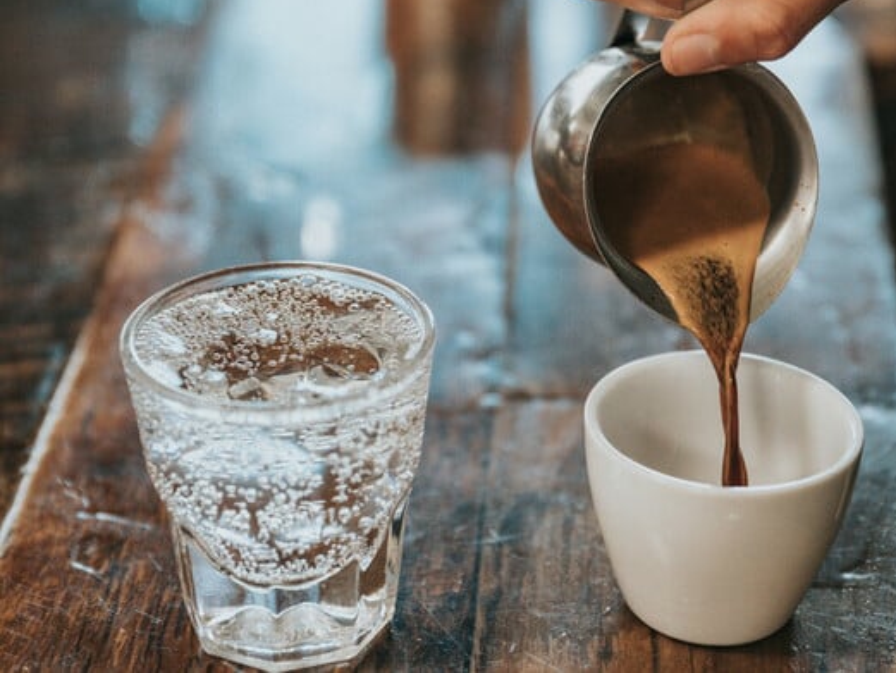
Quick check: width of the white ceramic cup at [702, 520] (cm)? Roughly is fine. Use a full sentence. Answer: Measured across, the white ceramic cup at [702, 520] comes to 8 cm.
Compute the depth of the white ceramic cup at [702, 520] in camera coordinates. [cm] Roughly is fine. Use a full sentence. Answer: The range from the camera to the white ceramic cup at [702, 520] is 57 cm.
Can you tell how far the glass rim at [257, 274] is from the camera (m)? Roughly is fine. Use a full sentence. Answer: Looking through the camera, the glass rim at [257, 274] is about 0.62 m away.
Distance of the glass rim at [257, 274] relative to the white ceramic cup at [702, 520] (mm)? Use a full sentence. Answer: The segment joining the white ceramic cup at [702, 520] and the glass rim at [257, 274] has a length of 141 mm.
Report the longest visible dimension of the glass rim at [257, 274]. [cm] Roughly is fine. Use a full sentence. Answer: The longest side of the glass rim at [257, 274] is approximately 8 cm.
